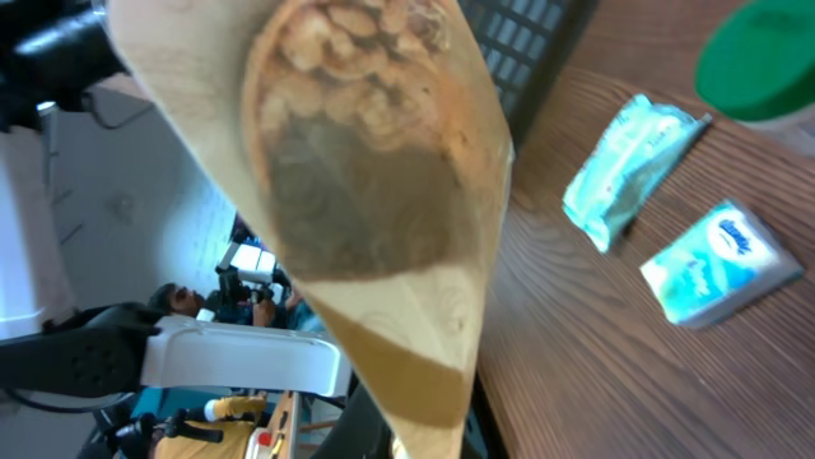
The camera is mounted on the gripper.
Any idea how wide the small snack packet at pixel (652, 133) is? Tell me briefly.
0.066 m, roughly.
